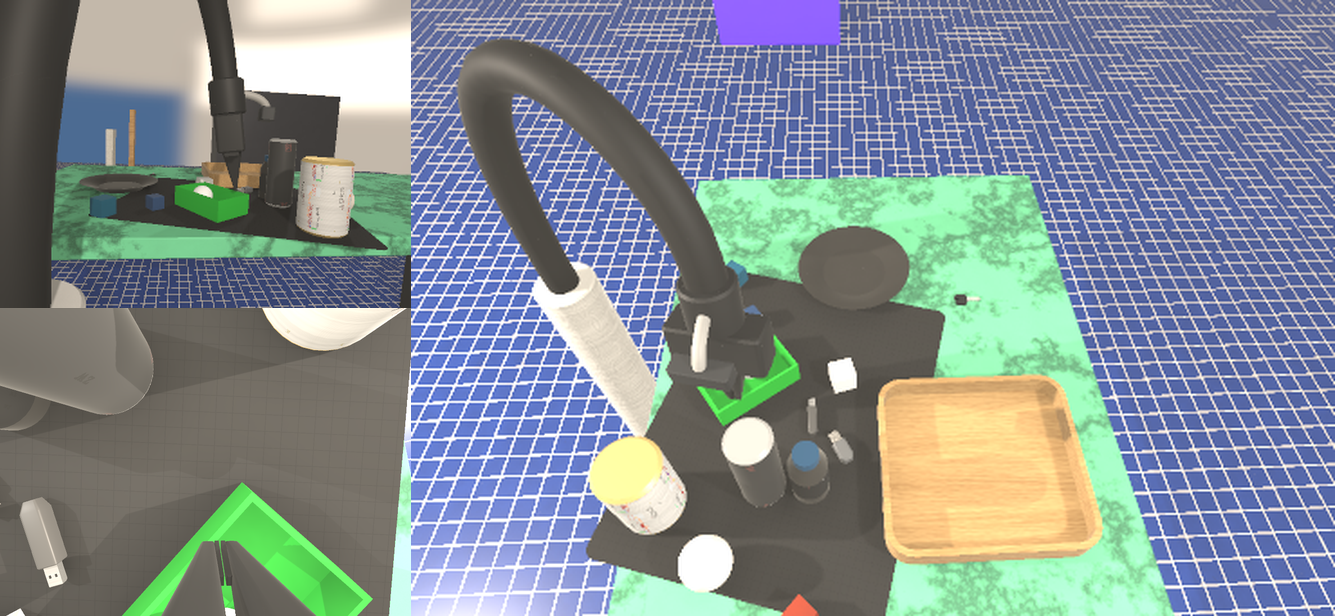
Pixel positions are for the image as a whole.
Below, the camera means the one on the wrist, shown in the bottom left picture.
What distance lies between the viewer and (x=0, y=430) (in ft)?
0.533

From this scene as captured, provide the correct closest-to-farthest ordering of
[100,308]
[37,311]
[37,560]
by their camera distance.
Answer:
1. [37,311]
2. [100,308]
3. [37,560]

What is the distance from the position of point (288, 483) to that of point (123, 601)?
12.1 centimetres

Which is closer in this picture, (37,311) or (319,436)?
(37,311)

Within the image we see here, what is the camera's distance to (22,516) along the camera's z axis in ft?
0.498

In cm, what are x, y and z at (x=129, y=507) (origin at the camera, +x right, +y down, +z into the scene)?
(-4.5, 2.7, 16.5)

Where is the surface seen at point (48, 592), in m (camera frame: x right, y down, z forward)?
(-0.094, 0.078, 0.168)

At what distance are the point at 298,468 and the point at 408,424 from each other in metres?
0.783

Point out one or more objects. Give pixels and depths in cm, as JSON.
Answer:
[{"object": "plug", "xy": [44, 539], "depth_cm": 15.3}, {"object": "can", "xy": [76, 356], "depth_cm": 8.0}]

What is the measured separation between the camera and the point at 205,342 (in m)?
0.160

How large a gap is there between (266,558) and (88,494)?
0.110 meters

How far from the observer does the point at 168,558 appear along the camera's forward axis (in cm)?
16.7

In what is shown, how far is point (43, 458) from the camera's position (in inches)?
6.43

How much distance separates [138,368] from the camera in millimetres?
127

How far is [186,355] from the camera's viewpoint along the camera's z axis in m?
0.160

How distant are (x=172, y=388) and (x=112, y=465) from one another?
0.185 feet

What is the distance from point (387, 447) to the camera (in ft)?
0.534

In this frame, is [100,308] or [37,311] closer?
[37,311]
